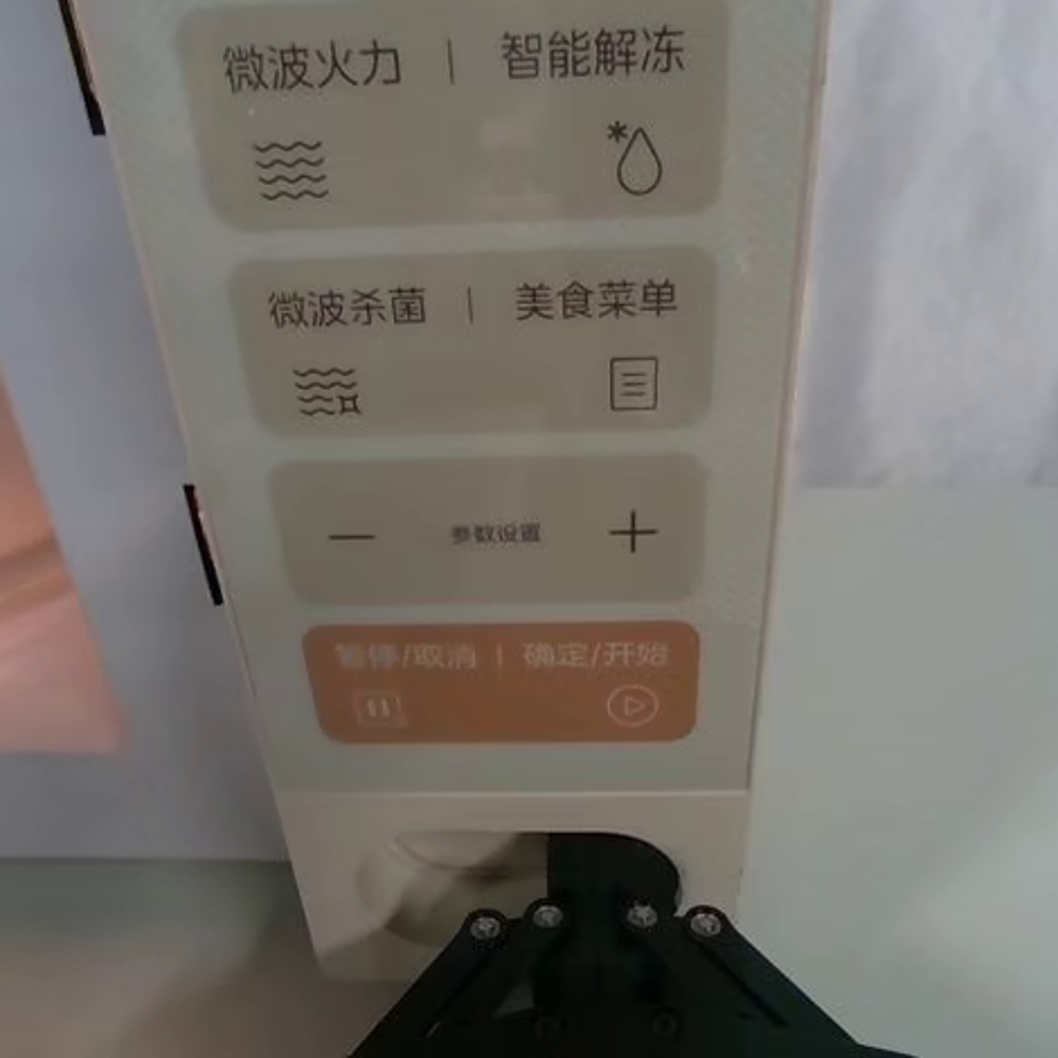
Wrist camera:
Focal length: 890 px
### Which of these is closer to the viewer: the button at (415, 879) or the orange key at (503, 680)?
The orange key

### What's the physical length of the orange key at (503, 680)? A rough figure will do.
6 centimeters

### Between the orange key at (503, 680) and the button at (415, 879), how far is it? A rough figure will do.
5 centimeters

